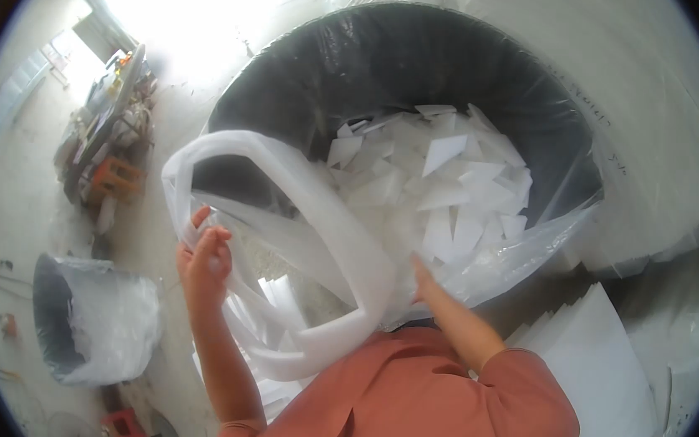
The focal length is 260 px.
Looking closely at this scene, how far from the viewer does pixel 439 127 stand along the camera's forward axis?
909 millimetres

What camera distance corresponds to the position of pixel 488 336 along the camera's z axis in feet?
1.270

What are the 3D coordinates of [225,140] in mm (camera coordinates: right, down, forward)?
(-246, -156, 451)

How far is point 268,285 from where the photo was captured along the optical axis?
4.043 ft

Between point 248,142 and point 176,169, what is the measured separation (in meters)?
0.169

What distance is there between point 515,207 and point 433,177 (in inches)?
12.57

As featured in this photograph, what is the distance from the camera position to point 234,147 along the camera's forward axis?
0.455m

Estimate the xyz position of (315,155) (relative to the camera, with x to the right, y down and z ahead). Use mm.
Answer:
(-149, -277, 1104)

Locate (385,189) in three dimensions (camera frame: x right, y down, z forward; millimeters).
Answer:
(132, -107, 949)

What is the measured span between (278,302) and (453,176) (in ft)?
3.077

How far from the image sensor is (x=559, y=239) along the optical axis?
1.595 feet

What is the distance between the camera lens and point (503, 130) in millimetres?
782

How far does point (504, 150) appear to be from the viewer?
77.2 cm

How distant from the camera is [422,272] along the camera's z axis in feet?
1.920

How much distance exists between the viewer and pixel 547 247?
0.504m
